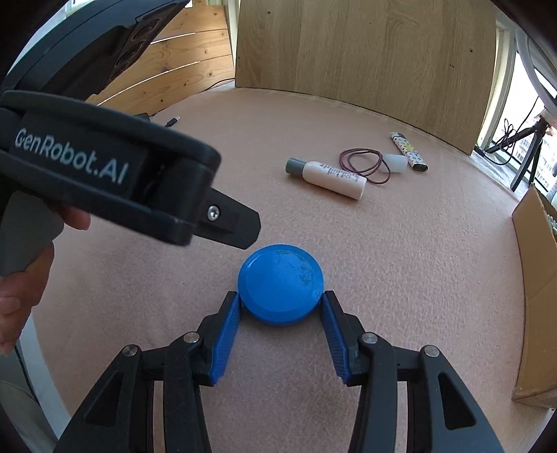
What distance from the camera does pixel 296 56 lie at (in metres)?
0.302

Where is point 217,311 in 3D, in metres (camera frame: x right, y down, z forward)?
(-0.036, 0.041, 0.115)

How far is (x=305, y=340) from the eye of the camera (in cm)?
10.5

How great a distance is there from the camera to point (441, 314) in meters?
0.105

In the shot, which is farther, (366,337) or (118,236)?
(118,236)

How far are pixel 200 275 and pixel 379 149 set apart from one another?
23.1cm

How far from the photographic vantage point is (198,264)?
0.440 feet

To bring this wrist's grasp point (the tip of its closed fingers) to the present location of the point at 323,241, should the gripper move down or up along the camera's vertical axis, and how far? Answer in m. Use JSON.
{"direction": "up", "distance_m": 0.036}

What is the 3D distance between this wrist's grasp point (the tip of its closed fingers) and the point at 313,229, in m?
0.053

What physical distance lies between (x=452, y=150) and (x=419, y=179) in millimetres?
167

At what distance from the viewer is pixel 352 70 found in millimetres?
275

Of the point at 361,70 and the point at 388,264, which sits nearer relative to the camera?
the point at 388,264

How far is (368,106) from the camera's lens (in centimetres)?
30.5

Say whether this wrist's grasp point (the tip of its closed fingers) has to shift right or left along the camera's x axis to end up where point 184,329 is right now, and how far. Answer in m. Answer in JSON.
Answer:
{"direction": "left", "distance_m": 0.056}

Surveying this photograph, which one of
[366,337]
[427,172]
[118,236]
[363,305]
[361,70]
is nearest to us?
[366,337]

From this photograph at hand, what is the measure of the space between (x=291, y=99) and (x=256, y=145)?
0.618ft

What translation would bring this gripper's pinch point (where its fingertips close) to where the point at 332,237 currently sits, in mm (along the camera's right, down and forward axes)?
(35, -39, 15)

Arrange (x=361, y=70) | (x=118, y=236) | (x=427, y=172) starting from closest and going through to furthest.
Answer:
(x=118, y=236) < (x=427, y=172) < (x=361, y=70)

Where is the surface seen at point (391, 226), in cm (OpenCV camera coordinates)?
(8.6, -1.1, 14.9)

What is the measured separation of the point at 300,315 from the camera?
100 mm

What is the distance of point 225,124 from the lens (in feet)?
0.862

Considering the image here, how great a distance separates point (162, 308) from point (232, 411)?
2.90 inches

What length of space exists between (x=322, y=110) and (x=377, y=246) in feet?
0.841

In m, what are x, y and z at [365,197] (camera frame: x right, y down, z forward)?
(0.072, -0.036, 0.167)

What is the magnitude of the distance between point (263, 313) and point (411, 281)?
0.322 ft

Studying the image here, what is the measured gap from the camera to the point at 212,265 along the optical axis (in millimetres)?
134

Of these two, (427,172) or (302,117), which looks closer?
(427,172)
